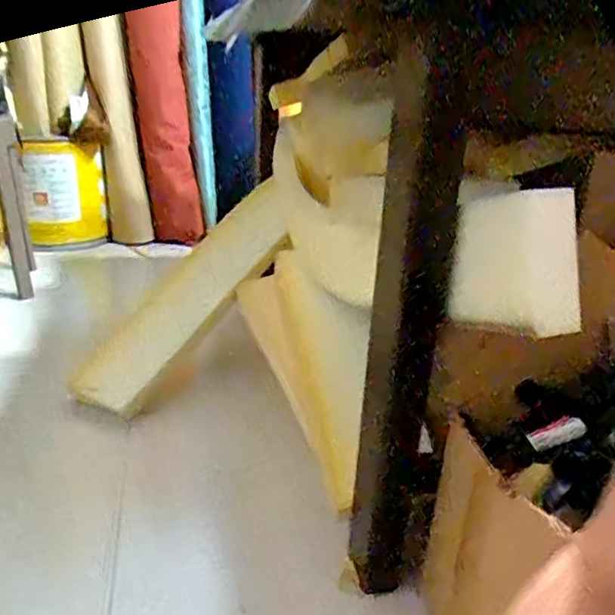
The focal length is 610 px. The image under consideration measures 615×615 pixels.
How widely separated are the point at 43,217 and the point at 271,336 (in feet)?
2.430

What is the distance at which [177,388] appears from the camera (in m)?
1.058

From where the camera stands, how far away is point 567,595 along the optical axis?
1.122 feet

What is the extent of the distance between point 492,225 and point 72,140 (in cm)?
104.6

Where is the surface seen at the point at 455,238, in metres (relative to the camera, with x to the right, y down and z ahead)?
(0.148, -0.069, 0.611)

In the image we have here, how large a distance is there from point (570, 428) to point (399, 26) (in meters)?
0.403

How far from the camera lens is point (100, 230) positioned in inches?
67.56

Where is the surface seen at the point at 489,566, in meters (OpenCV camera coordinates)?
(0.192, 0.273, 0.640)

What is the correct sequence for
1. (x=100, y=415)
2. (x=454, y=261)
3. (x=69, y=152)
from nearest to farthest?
1. (x=454, y=261)
2. (x=100, y=415)
3. (x=69, y=152)

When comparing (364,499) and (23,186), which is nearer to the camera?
(364,499)

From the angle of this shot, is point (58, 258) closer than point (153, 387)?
No

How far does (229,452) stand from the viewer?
1158 mm

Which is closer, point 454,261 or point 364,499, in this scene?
point 454,261

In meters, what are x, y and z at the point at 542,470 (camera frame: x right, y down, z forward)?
(0.226, 0.157, 0.584)

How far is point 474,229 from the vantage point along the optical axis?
0.588 m

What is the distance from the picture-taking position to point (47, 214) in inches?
57.88

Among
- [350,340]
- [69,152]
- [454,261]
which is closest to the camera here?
[454,261]

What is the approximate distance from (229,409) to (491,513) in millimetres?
598

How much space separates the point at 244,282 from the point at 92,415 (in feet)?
1.166

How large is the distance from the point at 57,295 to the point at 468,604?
119.9cm

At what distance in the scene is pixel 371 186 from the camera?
93.8cm

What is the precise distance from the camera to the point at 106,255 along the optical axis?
63.41 inches

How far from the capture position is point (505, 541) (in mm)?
634
